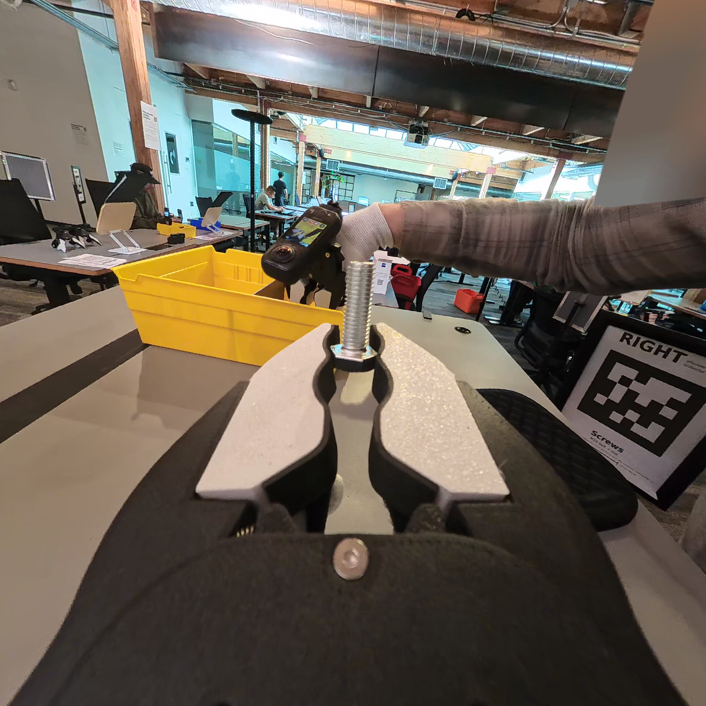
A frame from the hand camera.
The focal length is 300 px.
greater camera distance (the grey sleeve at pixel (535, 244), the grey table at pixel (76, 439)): The grey sleeve.
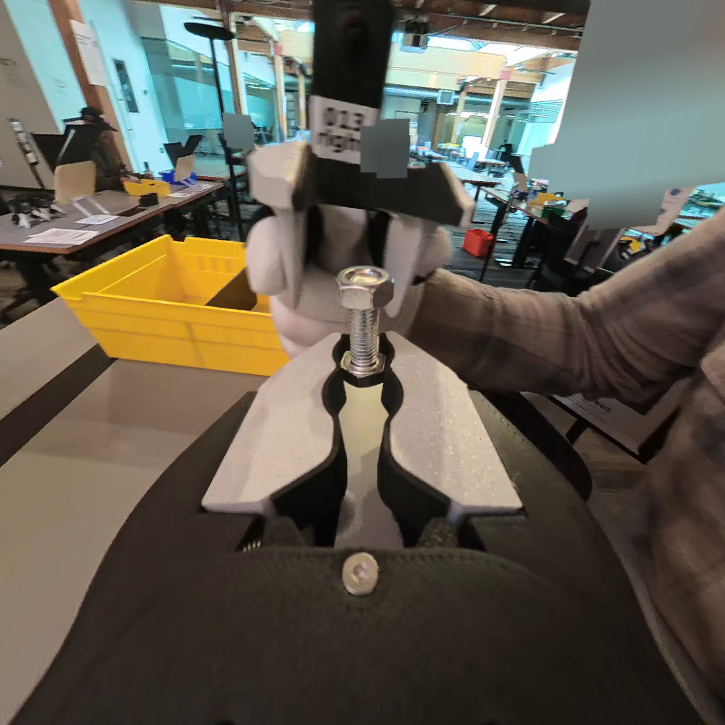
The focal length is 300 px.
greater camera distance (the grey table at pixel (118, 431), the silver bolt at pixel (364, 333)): The grey table.
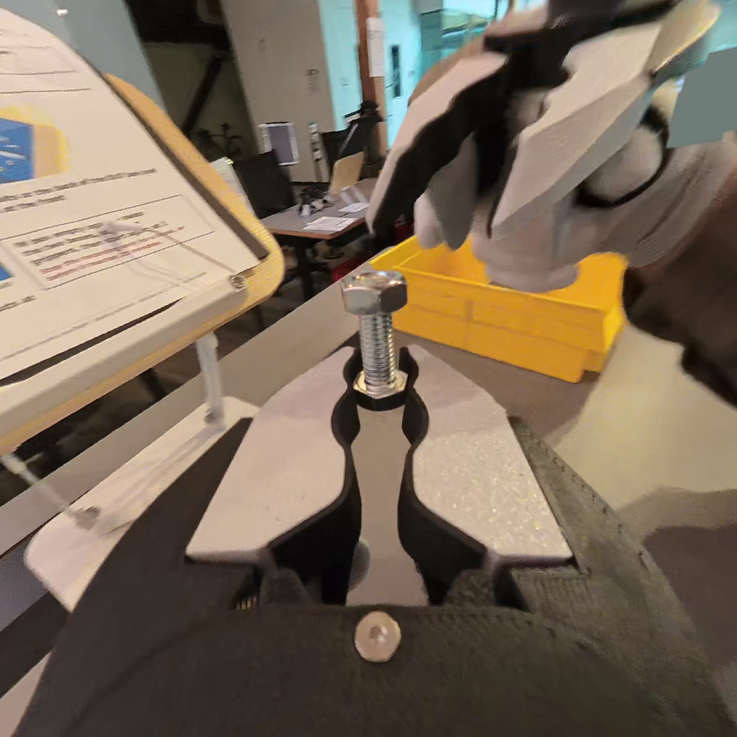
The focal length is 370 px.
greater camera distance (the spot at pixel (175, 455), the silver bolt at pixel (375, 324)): The spot at pixel (175, 455).
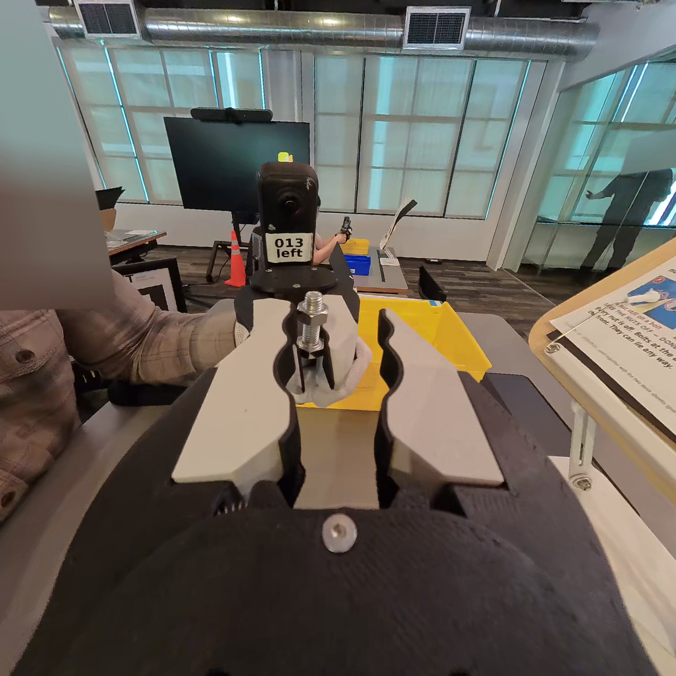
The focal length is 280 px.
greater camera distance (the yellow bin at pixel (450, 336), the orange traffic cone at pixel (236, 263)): The orange traffic cone.
